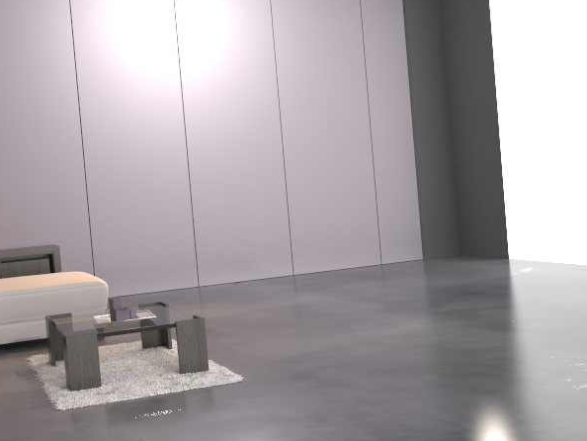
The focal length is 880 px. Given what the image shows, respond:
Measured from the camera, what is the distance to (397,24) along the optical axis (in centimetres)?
930

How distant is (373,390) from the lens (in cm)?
384

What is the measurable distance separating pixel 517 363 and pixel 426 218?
537cm

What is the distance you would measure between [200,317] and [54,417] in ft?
3.16

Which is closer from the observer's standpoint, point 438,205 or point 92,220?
point 92,220

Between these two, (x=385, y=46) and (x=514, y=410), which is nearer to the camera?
(x=514, y=410)

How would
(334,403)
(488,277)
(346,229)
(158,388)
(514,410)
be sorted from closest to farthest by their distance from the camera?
(514,410) < (334,403) < (158,388) < (488,277) < (346,229)

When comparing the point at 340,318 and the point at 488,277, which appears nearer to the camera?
the point at 340,318

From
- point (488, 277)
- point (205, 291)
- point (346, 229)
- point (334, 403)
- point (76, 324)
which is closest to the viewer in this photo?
point (334, 403)

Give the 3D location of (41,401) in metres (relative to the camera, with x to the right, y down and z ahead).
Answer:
(-1.19, 0.85, 4.08)

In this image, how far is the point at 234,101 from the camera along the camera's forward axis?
28.3ft

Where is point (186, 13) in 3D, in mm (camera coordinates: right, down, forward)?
(-1041, -2009, 8429)

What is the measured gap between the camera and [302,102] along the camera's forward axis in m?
8.90

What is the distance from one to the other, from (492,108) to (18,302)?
5262 mm

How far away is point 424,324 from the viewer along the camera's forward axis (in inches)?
212

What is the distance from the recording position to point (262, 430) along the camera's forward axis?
3.33m

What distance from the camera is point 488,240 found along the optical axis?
912cm

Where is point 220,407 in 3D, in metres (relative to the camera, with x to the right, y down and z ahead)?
(-0.31, 0.80, 3.72)

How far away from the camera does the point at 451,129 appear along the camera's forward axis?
31.4ft

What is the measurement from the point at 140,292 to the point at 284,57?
274 cm

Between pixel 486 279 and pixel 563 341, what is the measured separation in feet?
9.15

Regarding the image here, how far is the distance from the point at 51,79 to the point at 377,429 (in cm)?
574

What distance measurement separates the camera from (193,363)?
174 inches
